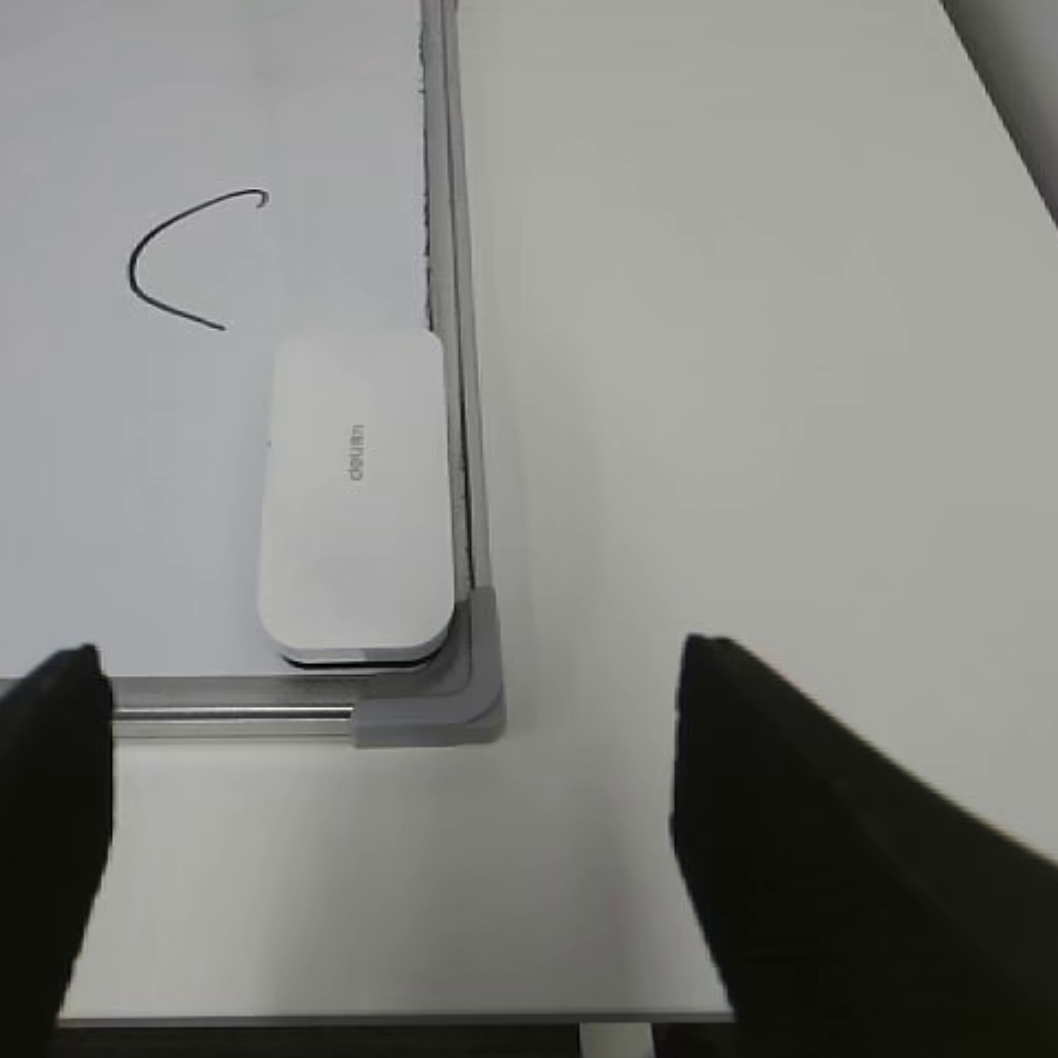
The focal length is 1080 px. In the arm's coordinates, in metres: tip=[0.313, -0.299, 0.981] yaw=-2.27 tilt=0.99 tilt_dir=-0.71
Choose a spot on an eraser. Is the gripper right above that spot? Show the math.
Eraser: at (353, 497)
Spot straight below the gripper: (372, 986)
Gap right in the picture ≈ -0.005 m
Gap up in the picture ≈ 0.138 m
Picture right, in the arm's axes = (cos(yaw), sin(yaw)) = (cos(-2.27), sin(-2.27)) = (-0.644, -0.765)
Picture up, in the arm's axes = (-sin(yaw), cos(yaw)) = (0.765, -0.644)
Move = gap right × picture right + gap up × picture up = -0.005 × (-0.644, -0.765) + 0.138 × (0.765, -0.644) = (0.109, -0.085) m
New position = tip + move = (0.313, -0.299) + (0.109, -0.085) = (0.422, -0.384) m
Length of the move = √(0.109² + (-0.085)²) = 0.138 m
Lined up (within 0.02 m)? 0.138 ≥ 0.02, so no
